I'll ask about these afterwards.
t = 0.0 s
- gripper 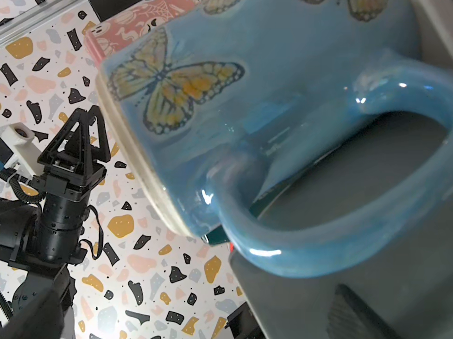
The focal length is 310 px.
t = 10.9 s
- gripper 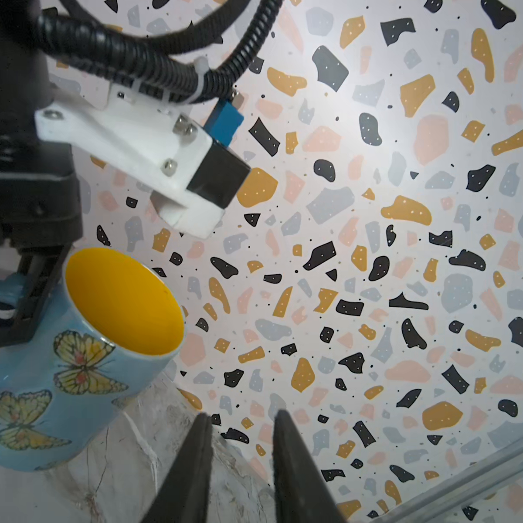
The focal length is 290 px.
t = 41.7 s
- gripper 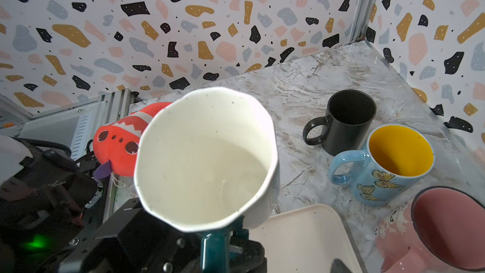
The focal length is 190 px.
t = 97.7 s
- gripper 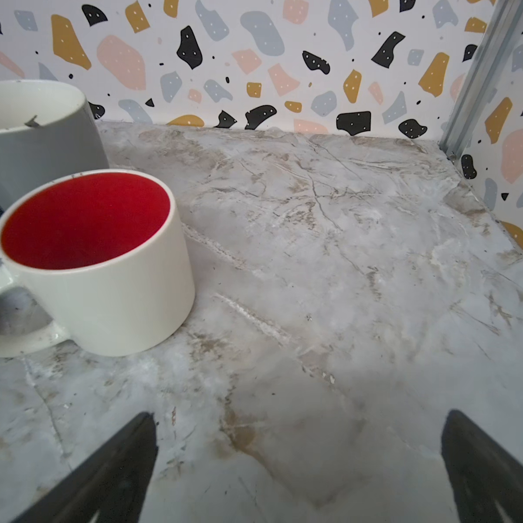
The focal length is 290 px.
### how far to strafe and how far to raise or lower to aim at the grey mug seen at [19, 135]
161 millimeters to the left, 70 millimeters up

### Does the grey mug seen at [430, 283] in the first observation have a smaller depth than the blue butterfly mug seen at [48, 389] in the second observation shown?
yes

